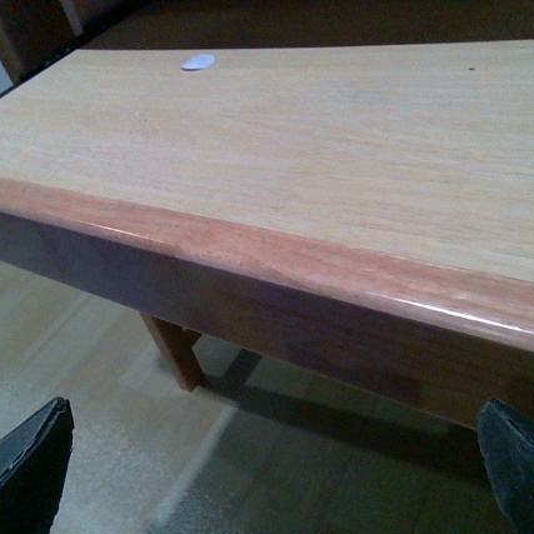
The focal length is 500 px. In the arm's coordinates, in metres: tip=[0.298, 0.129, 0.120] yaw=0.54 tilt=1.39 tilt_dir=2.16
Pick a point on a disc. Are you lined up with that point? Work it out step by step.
Disc: pixel (199, 60)
Spot straight below the gripper: (289, 496)
Gap right in the image ≈ -0.035 m
Gap up in the image ≈ 0.311 m
Image right, in the arm's axes = (cos(yaw), sin(yaw)) = (cos(0.54), sin(0.54)) = (0.858, 0.514)
Image up, in the arm's axes = (-sin(yaw), cos(yaw)) = (-0.514, 0.858)
Move = gap right * image right + gap up * image up = -0.035 * (0.858, 0.514) + 0.311 * (-0.514, 0.858) = (-0.190, 0.249) m
New position = tip + move = (0.298, 0.129) + (-0.190, 0.249) = (0.108, 0.378) m
Length of the move = sqrt((-0.190)^2 + 0.249^2) = 0.313 m
Lined up (within 0.02 m)? 0.313 >= 0.02, so no
